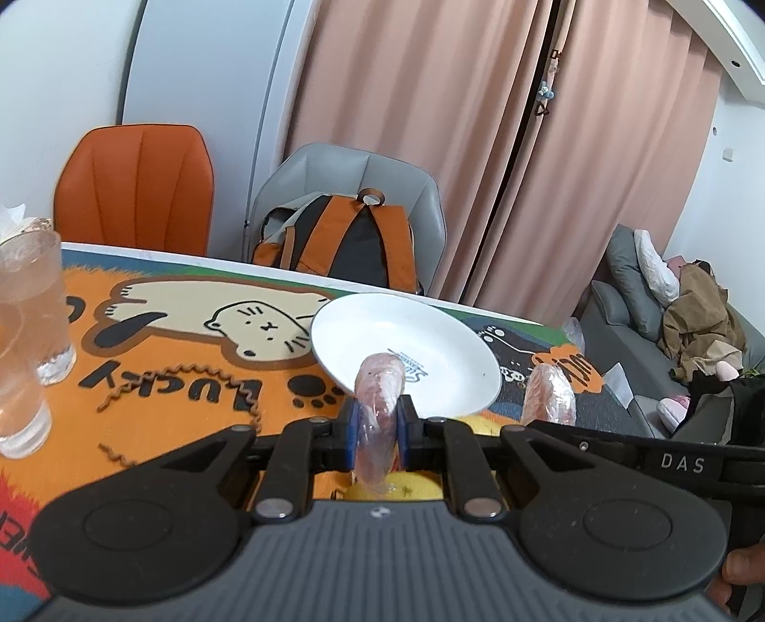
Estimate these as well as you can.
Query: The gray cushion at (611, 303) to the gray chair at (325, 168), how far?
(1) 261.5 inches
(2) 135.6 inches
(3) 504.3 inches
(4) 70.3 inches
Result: (4)
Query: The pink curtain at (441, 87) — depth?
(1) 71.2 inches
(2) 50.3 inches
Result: (2)
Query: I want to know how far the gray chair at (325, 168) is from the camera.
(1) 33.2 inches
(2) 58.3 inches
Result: (1)
